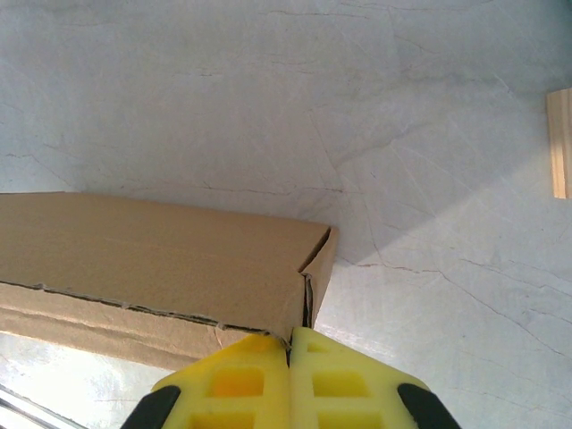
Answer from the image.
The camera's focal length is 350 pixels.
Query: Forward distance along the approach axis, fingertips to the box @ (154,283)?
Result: 2.1 centimeters
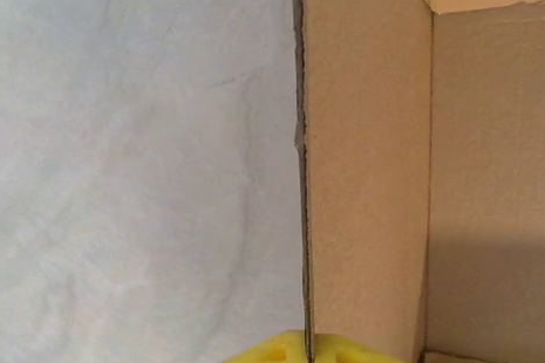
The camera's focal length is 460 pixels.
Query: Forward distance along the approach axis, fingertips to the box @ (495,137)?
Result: 17.6 centimeters
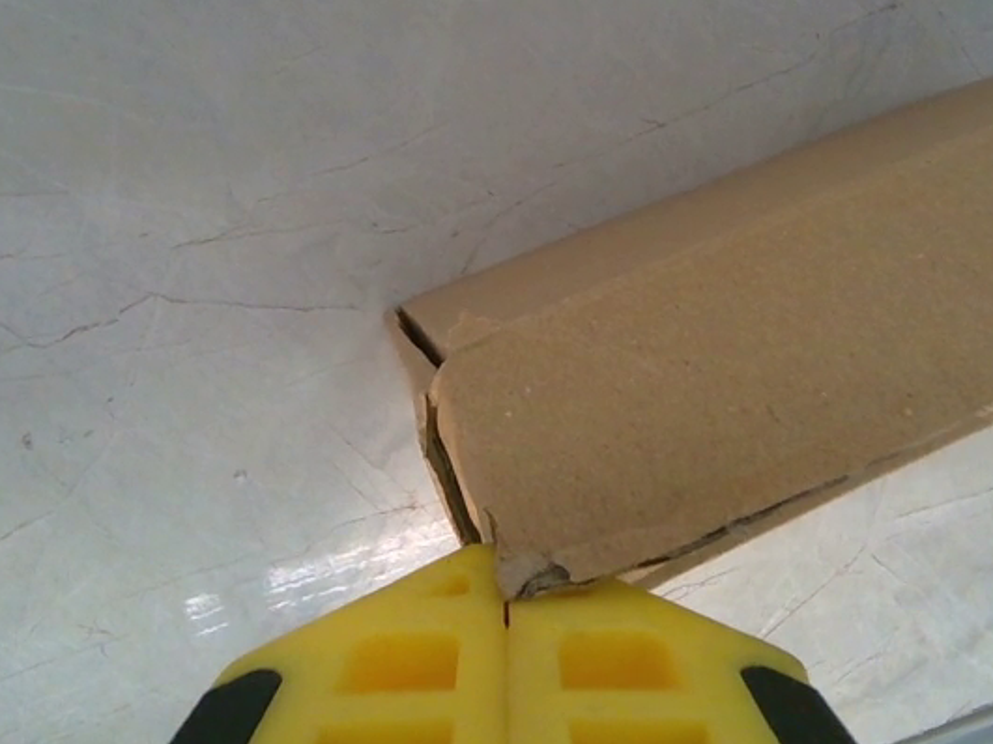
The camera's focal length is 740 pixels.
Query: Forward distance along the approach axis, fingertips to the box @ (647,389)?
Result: 1.2 centimeters
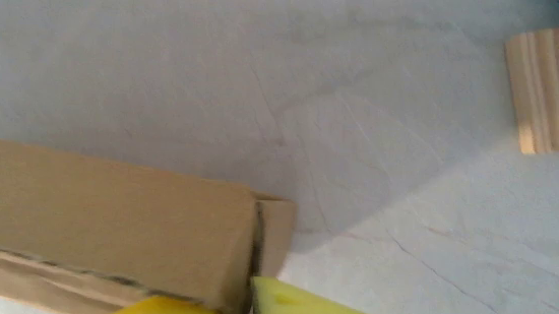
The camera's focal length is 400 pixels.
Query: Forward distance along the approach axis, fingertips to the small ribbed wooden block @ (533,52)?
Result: 12.8 centimeters
